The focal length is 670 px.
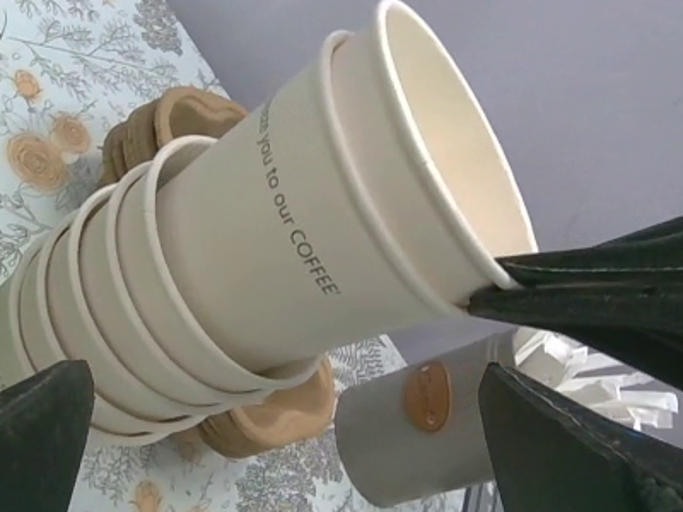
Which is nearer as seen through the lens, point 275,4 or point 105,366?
point 105,366

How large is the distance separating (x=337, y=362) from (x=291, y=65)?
0.275m

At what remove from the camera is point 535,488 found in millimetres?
119

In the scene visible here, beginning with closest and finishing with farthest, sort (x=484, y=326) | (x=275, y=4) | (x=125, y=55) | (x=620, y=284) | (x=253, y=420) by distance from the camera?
(x=620, y=284), (x=253, y=420), (x=125, y=55), (x=275, y=4), (x=484, y=326)

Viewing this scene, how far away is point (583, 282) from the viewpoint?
0.161 metres

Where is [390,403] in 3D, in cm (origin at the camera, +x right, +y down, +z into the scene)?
(3.7, 11.3, 51.1)

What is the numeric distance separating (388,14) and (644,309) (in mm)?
94

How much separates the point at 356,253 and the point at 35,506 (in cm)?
8.8

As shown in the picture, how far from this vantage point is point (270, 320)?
18.4cm

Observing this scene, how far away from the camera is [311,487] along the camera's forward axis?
1.574 ft

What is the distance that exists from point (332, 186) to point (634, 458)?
3.50 inches

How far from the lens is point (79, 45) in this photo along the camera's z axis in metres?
0.471

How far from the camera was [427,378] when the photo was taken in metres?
0.502

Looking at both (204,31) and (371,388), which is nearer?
(371,388)

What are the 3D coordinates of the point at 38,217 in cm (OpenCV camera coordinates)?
(-17.6, -2.2, 37.8)

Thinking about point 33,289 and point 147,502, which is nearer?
point 33,289

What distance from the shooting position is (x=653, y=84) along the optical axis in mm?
556

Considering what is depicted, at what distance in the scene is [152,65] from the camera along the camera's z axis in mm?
533

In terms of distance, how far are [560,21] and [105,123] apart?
1.194 feet

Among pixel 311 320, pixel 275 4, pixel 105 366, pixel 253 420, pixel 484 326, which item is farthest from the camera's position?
pixel 484 326

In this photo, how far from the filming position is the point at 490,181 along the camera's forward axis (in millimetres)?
220

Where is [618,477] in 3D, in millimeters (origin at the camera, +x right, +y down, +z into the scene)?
(37, 29, 89)

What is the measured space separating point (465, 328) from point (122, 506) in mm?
432
